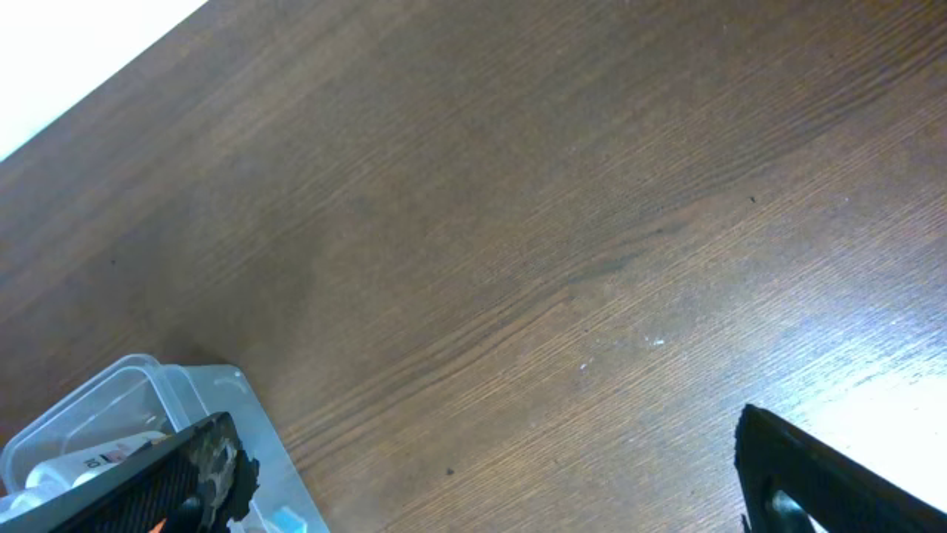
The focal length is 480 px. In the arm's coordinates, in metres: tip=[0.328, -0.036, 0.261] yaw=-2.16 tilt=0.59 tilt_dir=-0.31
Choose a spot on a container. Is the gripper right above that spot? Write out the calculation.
Container: at (145, 394)
Where the gripper would land: (536, 361)
Gap right in the image ≈ -0.262 m
Gap up in the image ≈ -0.022 m
Image right, in the arm's axes = (cos(yaw), sin(yaw)) = (cos(-2.16), sin(-2.16)) = (-0.556, -0.831)
Image up, in the arm's axes = (-sin(yaw), cos(yaw)) = (0.831, -0.556)
Move = gap right * image right + gap up * image up = -0.262 * (-0.556, -0.831) + (-0.022) * (0.831, -0.556) = (0.127, 0.230) m
Target = tip + move = (0.328, -0.036) + (0.127, 0.230) = (0.455, 0.194) m
Distance to move = sqrt(0.127^2 + 0.230^2) = 0.263 m
Lined up (within 0.02 m)? 0.263 >= 0.02, so no
